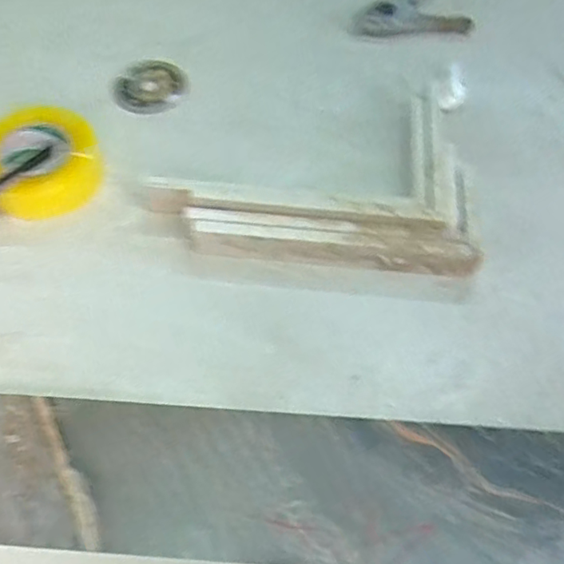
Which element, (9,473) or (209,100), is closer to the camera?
(9,473)

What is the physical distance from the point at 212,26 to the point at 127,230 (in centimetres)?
35.3

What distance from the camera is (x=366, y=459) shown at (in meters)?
0.511

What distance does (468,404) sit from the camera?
1.804 feet

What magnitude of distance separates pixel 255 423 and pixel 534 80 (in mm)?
558

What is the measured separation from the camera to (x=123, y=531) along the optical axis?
18.64 inches

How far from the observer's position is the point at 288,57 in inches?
30.29

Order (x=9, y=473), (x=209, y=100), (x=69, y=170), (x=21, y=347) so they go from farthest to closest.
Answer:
(x=209, y=100)
(x=69, y=170)
(x=21, y=347)
(x=9, y=473)

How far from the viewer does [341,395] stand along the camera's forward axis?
0.547 meters

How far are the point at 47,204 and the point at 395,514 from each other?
48.8 centimetres

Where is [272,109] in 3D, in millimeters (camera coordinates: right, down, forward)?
(-12, -227, 731)

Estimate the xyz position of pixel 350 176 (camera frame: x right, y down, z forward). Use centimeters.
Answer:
(8.0, -12.4, 65.9)

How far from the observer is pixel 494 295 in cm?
60.0

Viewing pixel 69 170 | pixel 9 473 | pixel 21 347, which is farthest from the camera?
pixel 69 170

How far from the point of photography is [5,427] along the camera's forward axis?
1.677ft

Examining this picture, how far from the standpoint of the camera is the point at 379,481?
50.3 centimetres

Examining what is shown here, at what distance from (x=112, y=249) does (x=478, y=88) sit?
0.499 metres

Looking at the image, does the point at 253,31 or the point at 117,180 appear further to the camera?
the point at 253,31

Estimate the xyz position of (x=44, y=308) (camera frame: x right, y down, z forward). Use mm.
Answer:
(-253, 28, 579)

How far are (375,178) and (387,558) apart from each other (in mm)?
397

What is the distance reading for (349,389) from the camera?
0.552 metres

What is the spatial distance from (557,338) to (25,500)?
538mm

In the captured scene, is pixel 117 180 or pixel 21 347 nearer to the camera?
pixel 21 347
